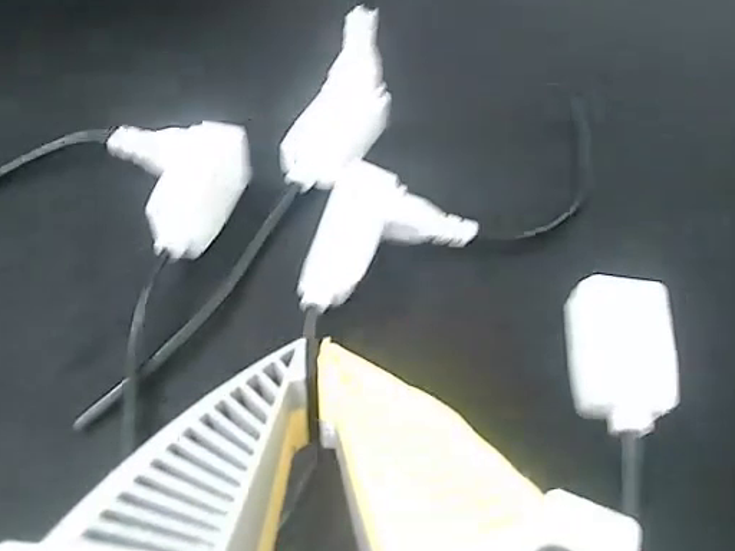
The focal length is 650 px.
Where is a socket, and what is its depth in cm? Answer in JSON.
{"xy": [622, 343], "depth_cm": 23.1}
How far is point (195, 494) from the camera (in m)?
0.09
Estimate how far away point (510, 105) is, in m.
0.33
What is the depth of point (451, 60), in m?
0.35
